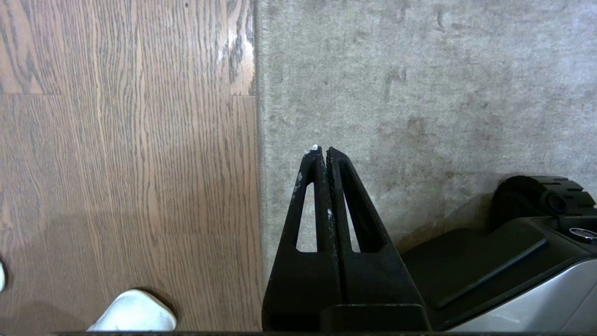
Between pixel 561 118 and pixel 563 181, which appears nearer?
pixel 563 181

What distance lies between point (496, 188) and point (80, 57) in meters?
0.662

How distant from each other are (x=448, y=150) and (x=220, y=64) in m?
0.366

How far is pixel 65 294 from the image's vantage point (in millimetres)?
579

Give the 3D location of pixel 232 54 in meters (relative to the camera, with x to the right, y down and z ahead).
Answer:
(-0.086, -0.170, 0.435)

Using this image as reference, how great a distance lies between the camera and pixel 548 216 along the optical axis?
328mm

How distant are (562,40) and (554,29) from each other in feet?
0.065

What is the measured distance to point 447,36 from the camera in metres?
0.416

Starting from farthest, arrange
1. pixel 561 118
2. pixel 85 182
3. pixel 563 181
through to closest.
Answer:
pixel 85 182
pixel 561 118
pixel 563 181

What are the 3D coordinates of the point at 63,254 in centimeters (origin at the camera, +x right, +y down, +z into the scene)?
(-41.2, 14.6, 55.2)

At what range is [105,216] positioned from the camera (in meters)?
0.525

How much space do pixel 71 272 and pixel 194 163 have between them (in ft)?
1.073

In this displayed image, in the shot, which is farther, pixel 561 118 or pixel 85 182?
pixel 85 182

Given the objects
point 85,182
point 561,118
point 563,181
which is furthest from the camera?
point 85,182

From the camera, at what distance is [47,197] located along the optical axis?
51.5cm

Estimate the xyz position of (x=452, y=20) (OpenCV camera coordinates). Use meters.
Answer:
(0.219, -0.209, 0.409)

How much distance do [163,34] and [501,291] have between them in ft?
1.649

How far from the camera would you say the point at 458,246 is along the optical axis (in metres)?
0.405

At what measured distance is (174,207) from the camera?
515 mm

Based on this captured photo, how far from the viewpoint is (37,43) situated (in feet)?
1.434

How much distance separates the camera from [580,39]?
41.2 cm

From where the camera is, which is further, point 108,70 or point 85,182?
point 85,182

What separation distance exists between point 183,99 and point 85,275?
0.385 meters
